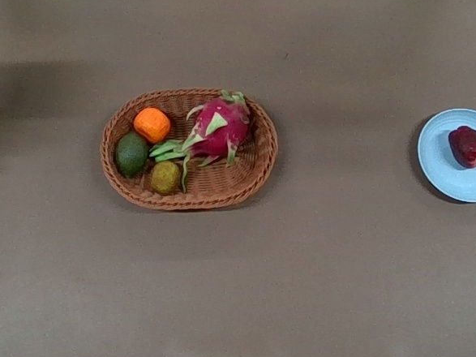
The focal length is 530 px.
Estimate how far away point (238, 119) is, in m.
1.021
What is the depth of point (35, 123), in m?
1.151
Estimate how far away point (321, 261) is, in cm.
103.9
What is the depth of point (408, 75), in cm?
117.3
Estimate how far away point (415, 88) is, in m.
1.162
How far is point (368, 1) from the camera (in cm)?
125.0
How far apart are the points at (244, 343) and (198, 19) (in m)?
0.701
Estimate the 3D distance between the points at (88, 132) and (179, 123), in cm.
19.7
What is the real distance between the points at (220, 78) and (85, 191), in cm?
37.6
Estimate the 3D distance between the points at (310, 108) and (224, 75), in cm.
20.1
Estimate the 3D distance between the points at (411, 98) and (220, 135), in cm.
44.3
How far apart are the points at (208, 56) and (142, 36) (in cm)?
16.3
